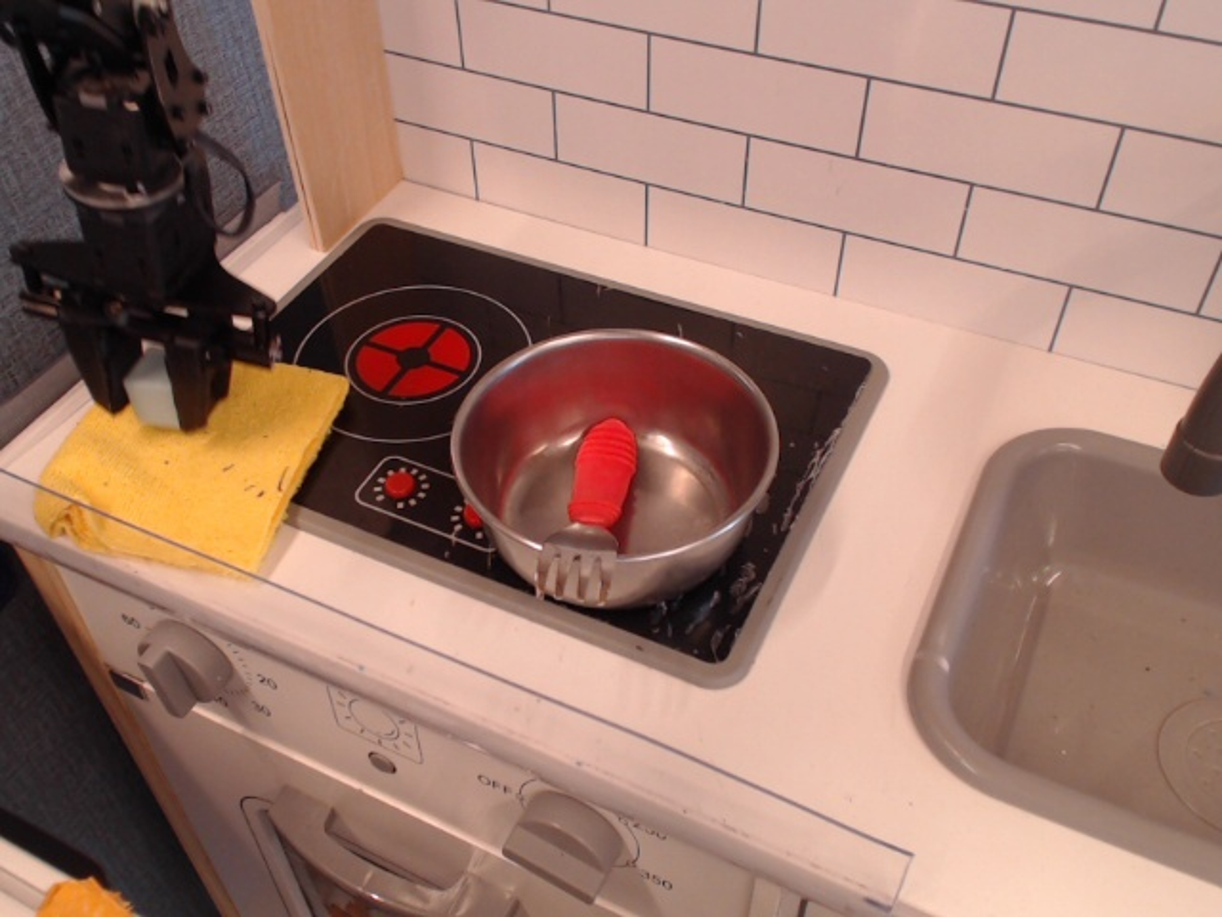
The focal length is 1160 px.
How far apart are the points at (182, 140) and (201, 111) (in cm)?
2.2
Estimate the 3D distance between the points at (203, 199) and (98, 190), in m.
0.049
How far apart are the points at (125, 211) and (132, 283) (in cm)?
3.8
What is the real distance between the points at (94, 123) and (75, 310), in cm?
8.8
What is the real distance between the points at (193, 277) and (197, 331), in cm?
2.0
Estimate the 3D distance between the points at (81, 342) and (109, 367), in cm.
1.8
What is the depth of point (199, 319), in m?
0.442
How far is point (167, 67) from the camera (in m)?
0.375
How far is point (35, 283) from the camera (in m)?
0.449
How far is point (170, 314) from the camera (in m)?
0.453
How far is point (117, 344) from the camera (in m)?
0.467
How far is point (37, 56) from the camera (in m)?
0.373
